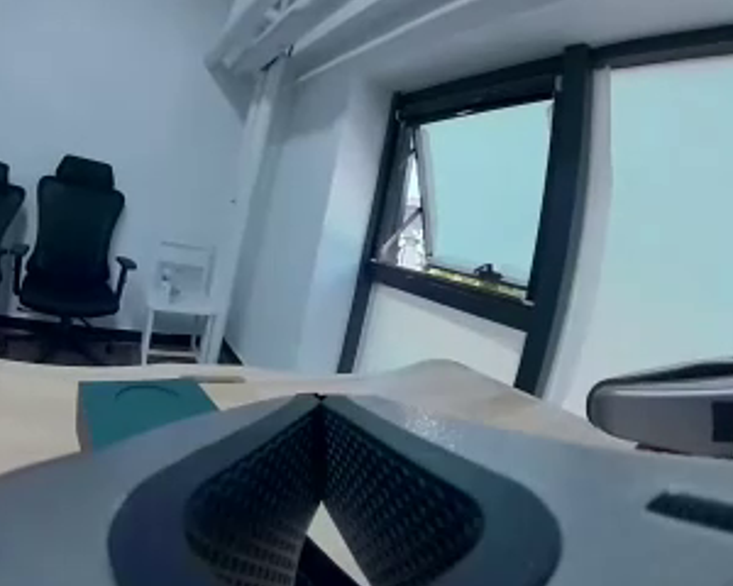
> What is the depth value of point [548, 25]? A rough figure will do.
931 mm
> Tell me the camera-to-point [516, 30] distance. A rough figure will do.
996 mm
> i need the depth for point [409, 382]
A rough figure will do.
862 mm
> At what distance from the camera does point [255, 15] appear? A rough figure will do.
1441 mm
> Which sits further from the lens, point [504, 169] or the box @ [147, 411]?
point [504, 169]
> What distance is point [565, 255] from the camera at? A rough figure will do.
1085 mm
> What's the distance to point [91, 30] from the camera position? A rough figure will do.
1546 mm
